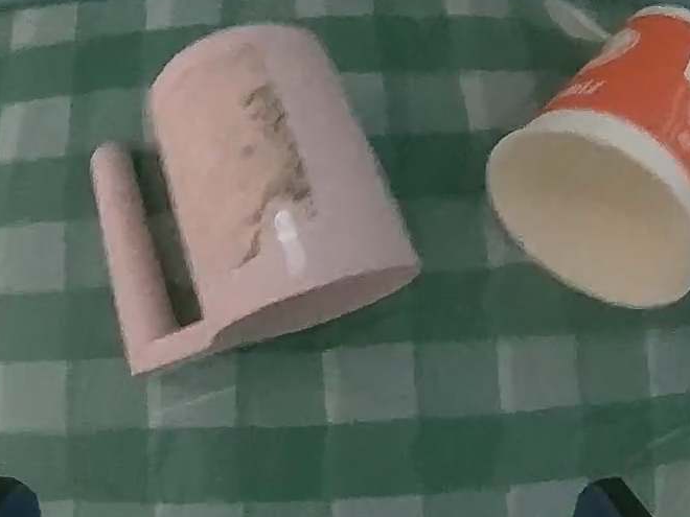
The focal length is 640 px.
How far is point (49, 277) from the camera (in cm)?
25.2
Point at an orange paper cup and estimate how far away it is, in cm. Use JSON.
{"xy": [600, 187], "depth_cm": 19.6}
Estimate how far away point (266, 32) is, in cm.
19.9
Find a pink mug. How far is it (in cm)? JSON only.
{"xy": [293, 234], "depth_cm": 18.1}
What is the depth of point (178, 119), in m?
0.202
